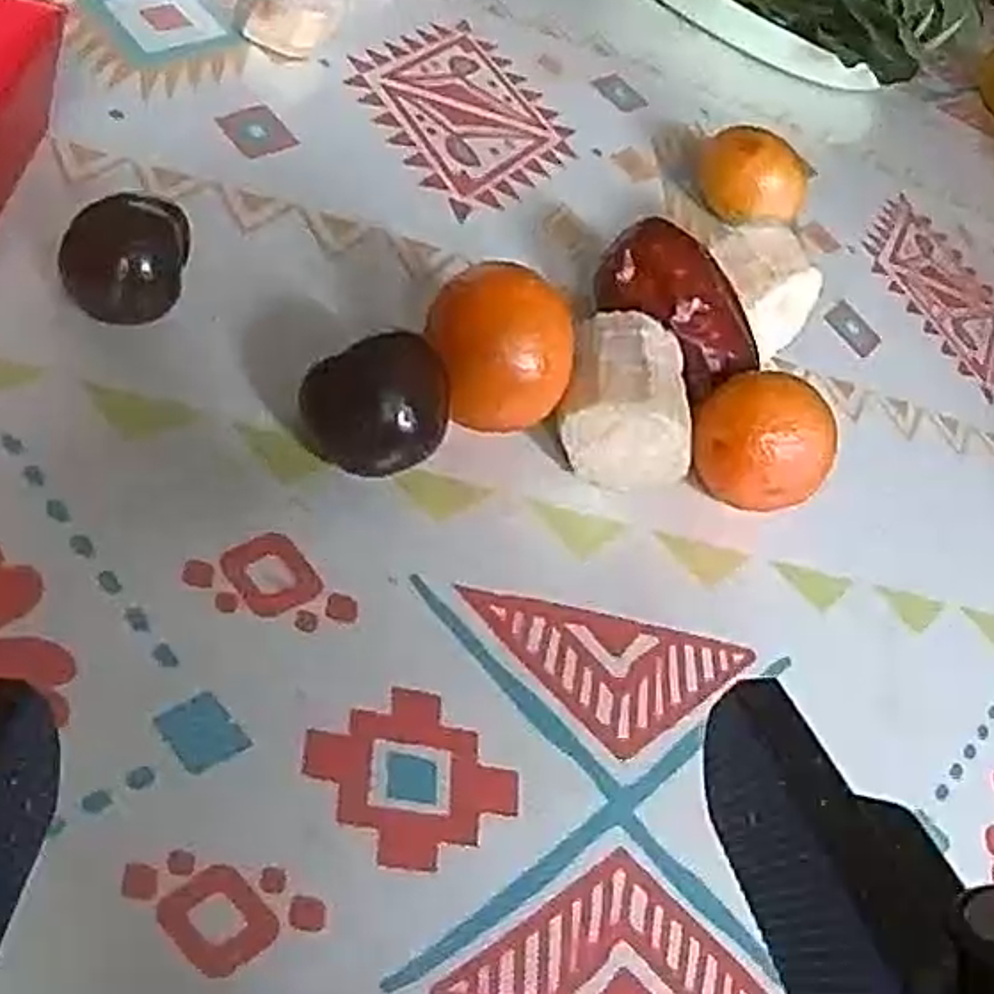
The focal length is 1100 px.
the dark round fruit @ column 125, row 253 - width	2.4 centimeters
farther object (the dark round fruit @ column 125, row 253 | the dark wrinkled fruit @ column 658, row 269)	the dark wrinkled fruit
